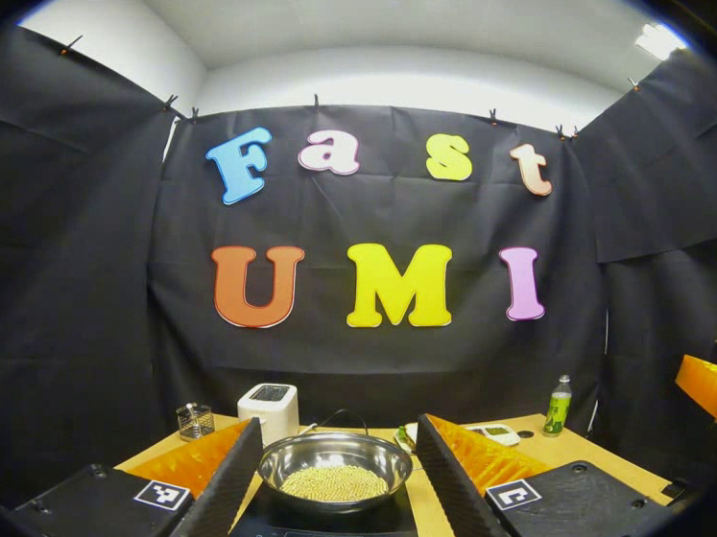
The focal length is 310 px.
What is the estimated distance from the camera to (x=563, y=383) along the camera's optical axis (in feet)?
1.966

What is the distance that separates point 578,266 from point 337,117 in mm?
1156

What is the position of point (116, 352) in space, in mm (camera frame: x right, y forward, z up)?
(-742, 691, -279)

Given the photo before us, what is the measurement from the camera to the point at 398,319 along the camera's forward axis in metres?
0.947

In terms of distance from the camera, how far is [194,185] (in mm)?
1029

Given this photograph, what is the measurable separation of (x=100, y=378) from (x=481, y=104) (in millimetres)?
2179

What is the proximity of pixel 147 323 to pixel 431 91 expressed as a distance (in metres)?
1.919

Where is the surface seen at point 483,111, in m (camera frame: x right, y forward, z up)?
(0.651, 1.307, 0.935)

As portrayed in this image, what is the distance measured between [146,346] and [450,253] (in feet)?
3.560

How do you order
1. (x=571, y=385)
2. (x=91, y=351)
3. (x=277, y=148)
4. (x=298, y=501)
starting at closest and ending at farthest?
(x=298, y=501) → (x=91, y=351) → (x=571, y=385) → (x=277, y=148)

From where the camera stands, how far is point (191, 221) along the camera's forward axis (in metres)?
0.993

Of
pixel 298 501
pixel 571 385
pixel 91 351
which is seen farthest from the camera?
pixel 571 385

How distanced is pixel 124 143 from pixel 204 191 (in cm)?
41.1

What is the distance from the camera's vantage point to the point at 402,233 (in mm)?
1009

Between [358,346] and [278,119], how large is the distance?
3.491ft

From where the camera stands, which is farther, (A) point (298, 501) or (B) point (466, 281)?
(B) point (466, 281)

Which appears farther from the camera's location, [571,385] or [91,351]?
[571,385]

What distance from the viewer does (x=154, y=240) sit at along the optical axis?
3.103 ft

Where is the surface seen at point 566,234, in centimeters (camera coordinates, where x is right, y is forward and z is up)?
(80.1, 97.8, 16.3)

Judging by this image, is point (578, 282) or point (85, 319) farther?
point (578, 282)

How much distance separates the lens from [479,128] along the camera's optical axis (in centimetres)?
110.8

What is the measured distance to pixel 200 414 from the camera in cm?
59.7

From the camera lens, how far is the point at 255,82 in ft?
5.485
